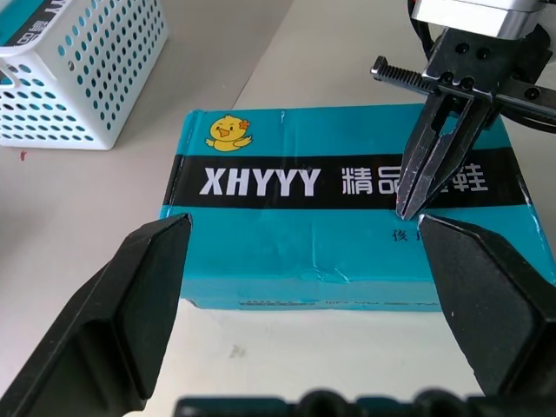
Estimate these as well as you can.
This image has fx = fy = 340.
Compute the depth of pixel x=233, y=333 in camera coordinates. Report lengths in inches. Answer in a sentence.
The camera is separated from pixel x=233, y=333 by 8.9 in.

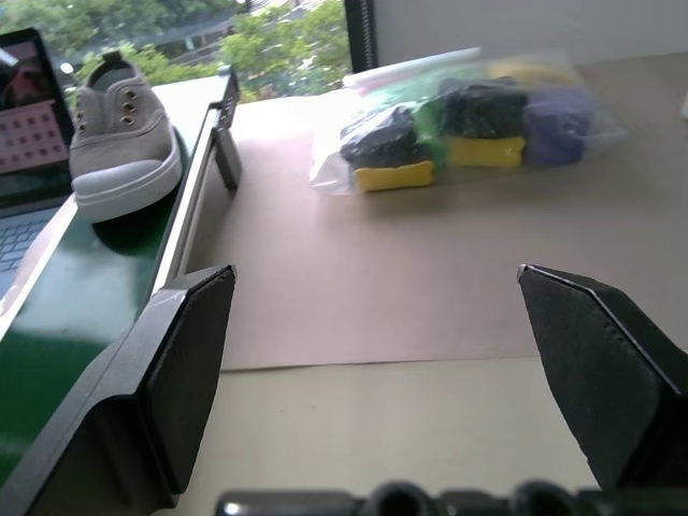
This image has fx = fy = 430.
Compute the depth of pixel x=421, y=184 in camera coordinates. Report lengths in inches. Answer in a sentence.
The camera is separated from pixel x=421, y=184 by 14.9 in.

